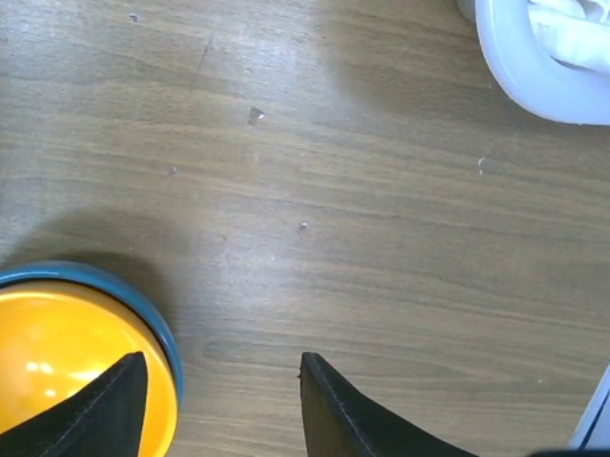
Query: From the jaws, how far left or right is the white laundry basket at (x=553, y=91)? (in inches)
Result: 4 inches right
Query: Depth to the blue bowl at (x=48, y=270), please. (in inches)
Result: 9 inches
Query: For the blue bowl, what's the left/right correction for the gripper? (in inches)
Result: 3 inches left
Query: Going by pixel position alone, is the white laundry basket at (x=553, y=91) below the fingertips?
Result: no
